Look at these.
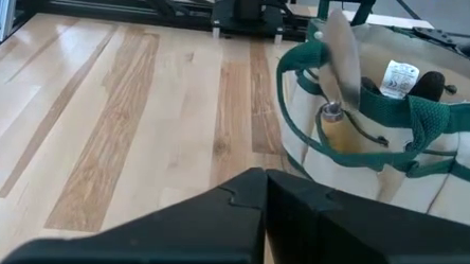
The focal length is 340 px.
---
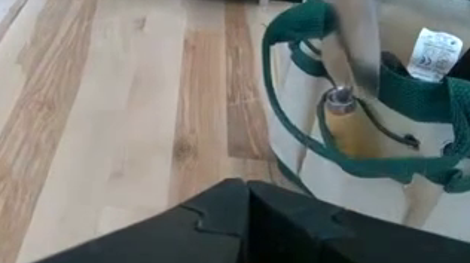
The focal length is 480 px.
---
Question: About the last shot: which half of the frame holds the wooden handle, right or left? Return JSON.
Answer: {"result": "right"}

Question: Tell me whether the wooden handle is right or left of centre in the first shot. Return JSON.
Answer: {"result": "right"}

